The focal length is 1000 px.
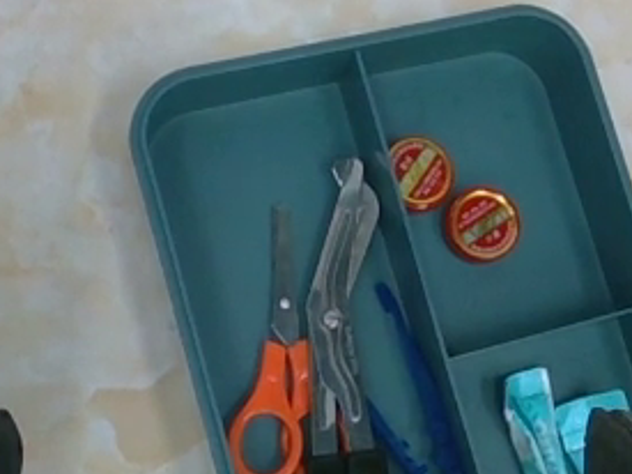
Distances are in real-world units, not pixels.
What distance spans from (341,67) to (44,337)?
0.132 metres

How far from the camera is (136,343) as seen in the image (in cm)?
31.5

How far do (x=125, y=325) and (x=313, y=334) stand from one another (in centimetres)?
6.0

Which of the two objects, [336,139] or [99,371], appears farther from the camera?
[336,139]

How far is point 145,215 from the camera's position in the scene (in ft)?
1.068

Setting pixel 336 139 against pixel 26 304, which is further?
pixel 336 139

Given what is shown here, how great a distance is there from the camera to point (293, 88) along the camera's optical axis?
342 millimetres

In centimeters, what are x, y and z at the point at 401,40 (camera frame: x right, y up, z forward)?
(2.8, 6.5, 33.5)

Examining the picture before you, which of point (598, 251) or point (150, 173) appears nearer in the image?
point (150, 173)

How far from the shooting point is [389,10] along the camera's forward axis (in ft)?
1.179

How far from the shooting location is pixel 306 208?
1.102 feet

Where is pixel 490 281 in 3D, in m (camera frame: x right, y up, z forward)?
(0.060, -0.016, 0.342)

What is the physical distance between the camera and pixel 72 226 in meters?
0.320

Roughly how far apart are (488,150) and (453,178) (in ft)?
0.065

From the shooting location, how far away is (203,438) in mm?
312

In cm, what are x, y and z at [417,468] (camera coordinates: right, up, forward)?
(3.2, -7.4, 31.4)

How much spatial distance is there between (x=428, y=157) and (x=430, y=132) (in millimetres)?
14

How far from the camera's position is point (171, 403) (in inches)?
12.31

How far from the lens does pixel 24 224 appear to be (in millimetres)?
317

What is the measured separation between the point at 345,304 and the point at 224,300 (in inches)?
1.56
